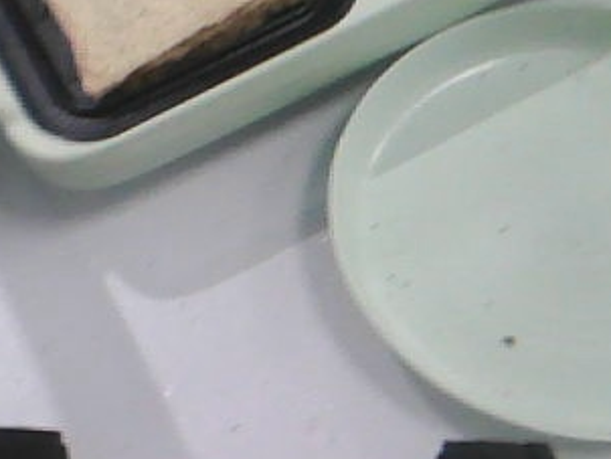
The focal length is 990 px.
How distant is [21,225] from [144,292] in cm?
6.4

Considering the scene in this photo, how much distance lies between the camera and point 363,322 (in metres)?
0.38

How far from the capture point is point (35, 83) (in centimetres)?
36.9

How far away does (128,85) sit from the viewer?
35.7cm

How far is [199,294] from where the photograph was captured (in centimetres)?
39.0

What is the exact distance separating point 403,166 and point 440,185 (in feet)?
0.05

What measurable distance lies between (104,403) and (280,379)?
0.07m

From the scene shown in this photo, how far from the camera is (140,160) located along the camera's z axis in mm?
370

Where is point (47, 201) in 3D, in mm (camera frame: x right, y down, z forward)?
(-108, -12, 414)

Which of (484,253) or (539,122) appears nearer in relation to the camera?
(484,253)

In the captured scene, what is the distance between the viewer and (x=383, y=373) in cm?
36.9

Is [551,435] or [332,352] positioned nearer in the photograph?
[551,435]

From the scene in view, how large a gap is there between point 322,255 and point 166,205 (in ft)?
0.23

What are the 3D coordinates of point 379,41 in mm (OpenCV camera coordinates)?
(28, -72, 387)

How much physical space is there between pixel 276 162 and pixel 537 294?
11.8 cm

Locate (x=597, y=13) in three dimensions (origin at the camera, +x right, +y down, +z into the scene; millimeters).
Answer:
(117, -87, 415)

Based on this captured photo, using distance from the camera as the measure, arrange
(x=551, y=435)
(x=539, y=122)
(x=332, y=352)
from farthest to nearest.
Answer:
(x=539, y=122), (x=332, y=352), (x=551, y=435)

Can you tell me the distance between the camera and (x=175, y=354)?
37.8cm

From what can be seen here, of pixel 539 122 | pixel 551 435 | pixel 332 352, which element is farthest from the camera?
pixel 539 122

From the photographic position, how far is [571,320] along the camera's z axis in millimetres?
369

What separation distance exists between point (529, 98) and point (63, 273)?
0.662 feet

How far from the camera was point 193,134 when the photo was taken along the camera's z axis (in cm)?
37.2
